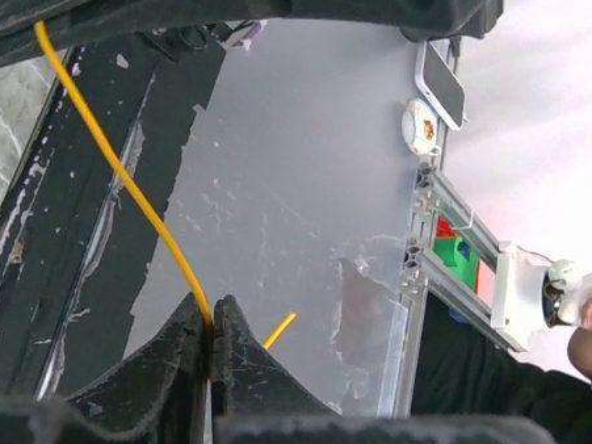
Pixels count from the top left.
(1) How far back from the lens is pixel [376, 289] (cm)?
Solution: 70.2cm
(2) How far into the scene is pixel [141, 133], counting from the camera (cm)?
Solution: 43.3cm
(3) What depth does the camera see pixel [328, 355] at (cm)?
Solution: 61.6cm
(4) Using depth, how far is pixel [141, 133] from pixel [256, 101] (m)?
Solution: 0.149m
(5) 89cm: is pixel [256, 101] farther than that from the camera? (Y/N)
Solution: N
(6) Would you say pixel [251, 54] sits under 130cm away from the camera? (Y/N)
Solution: Y
